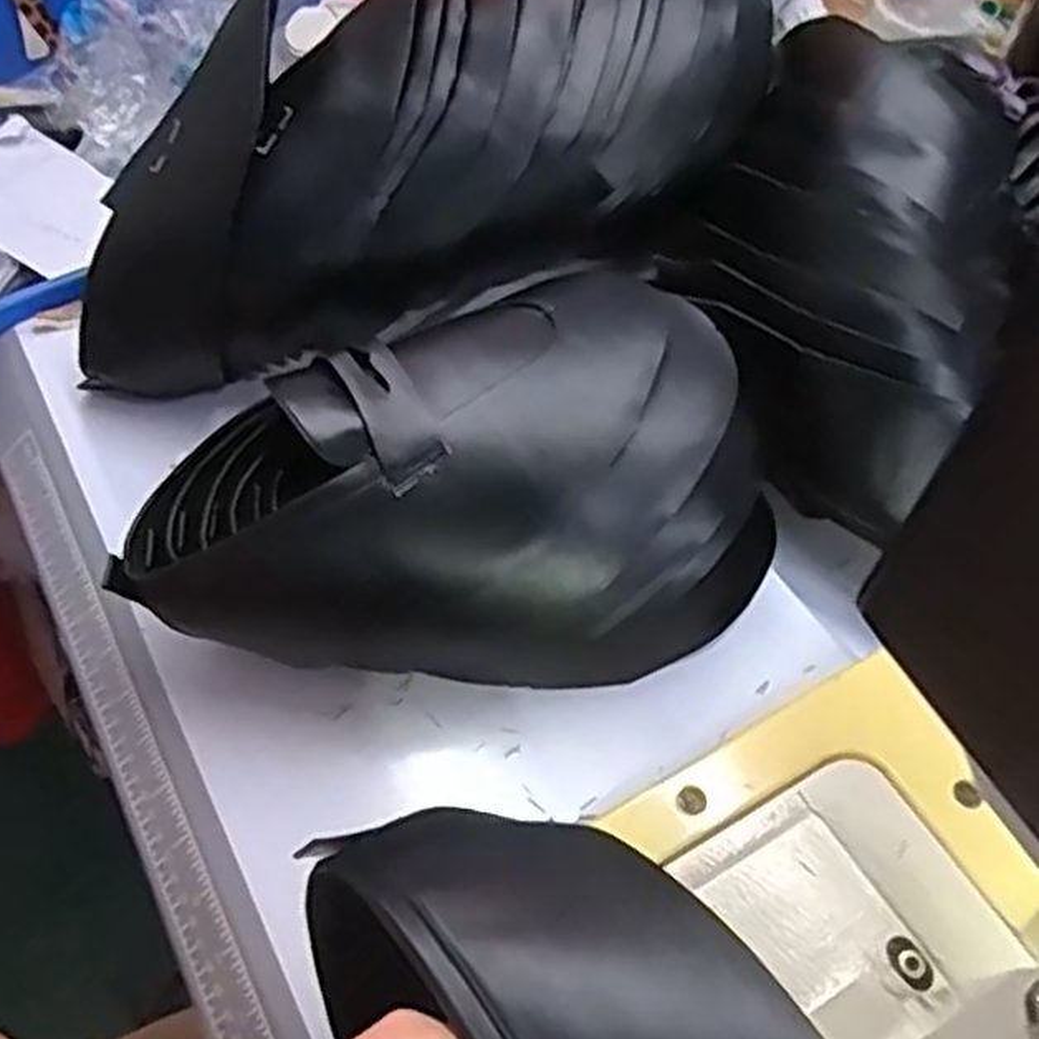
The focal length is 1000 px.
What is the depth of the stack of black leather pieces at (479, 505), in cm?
45.0
